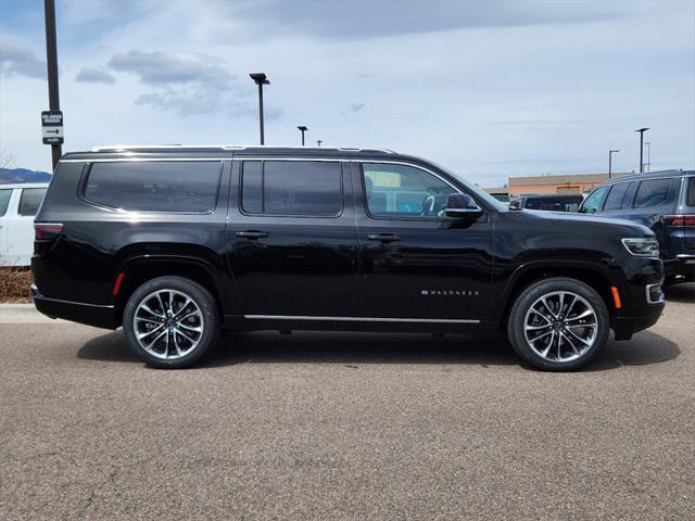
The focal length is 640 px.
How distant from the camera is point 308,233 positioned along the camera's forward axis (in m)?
5.54

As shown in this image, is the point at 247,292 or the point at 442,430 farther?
the point at 247,292

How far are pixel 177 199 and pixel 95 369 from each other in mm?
1689

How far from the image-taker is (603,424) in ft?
13.8

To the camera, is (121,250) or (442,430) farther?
(121,250)

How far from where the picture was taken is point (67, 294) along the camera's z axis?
574 cm

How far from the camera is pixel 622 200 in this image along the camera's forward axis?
1061cm

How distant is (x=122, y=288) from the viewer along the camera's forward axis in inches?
225

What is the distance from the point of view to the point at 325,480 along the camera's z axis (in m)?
3.37

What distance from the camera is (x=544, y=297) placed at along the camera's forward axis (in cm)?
548

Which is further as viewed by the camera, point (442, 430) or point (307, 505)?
point (442, 430)

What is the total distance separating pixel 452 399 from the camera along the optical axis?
4.76 meters

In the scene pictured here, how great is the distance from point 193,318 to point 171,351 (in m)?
0.36

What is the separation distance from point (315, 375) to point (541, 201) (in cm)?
1566

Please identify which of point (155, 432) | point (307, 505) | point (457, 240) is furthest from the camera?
point (457, 240)

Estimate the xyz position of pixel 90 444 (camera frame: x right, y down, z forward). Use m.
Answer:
(-1.56, 1.12, 3.88)

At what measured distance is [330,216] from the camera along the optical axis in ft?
18.4

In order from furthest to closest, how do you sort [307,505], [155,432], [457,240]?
1. [457,240]
2. [155,432]
3. [307,505]

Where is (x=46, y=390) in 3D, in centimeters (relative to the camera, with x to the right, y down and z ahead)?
(-238, 103, 505)

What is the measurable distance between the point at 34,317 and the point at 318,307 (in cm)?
474

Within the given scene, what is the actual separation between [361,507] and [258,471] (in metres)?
0.68

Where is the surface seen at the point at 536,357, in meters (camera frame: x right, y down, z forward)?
(1.63, 0.84, 5.49)

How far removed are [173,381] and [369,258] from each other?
1938 mm
